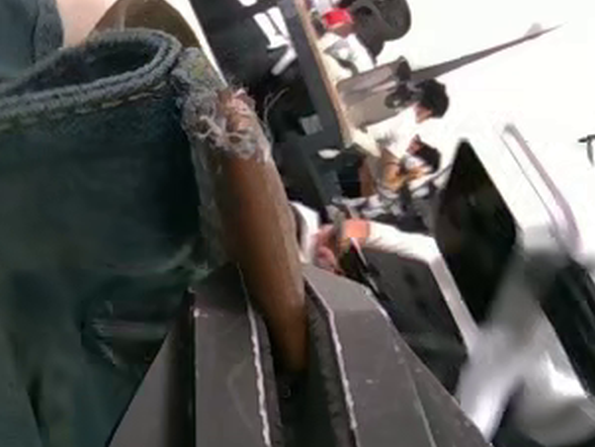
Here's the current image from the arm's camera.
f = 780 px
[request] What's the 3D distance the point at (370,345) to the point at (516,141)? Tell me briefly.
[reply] Close to 0.142 m.
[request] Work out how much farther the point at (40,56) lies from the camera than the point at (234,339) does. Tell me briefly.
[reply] Around 0.209 m deeper.
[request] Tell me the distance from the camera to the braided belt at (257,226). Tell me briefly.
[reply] Around 0.083 m.
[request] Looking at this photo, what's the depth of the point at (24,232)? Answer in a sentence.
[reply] I'd estimate 0.115 m.
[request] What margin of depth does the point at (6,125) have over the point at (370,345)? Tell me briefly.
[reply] Looks like 0.020 m.
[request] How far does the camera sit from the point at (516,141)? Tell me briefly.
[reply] 0.207 m, roughly.
